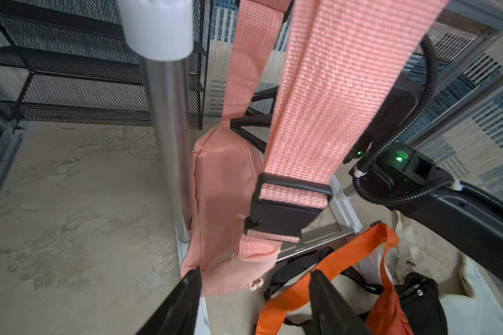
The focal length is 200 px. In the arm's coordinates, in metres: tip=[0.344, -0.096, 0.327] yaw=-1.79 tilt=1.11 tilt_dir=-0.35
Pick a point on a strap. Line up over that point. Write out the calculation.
Strap: pixel (346, 256)
Going straight down, the gripper lands at: (210, 311)
Offset right in the image: about 0.283 m
Offset up in the image: about 0.096 m
Image right, in the arm's axes = (cos(yaw), sin(yaw)) = (cos(-1.79), sin(-1.79)) = (-0.217, -0.976)
Image up, in the arm's axes = (-sin(yaw), cos(yaw)) = (0.976, -0.217)
Move = offset right * image right + offset up * image up = 0.283 * (-0.217, -0.976) + 0.096 * (0.976, -0.217) = (0.032, -0.297) m
Goal = tip + move = (0.344, -0.096) + (0.032, -0.297) = (0.376, -0.393) m
Distance to move = sqrt(0.032^2 + (-0.297)^2) = 0.299 m
Lined up to begin with (within 0.02 m)? 0.299 >= 0.02, so no
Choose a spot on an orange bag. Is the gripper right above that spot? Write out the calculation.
Orange bag: pixel (387, 322)
Going straight down, the gripper lands at: (210, 311)
Offset right in the image: about 0.317 m
Offset up in the image: about -0.015 m
Image right, in the arm's axes = (cos(yaw), sin(yaw)) = (cos(-1.79), sin(-1.79)) = (-0.217, -0.976)
Image up, in the arm's axes = (-sin(yaw), cos(yaw)) = (0.976, -0.217)
Move = offset right * image right + offset up * image up = 0.317 * (-0.217, -0.976) + (-0.015) * (0.976, -0.217) = (-0.083, -0.306) m
Goal = tip + move = (0.344, -0.096) + (-0.083, -0.306) = (0.261, -0.402) m
Distance to move = sqrt((-0.083)^2 + (-0.306)^2) = 0.317 m
Lined up (within 0.02 m)? 0.317 >= 0.02, so no
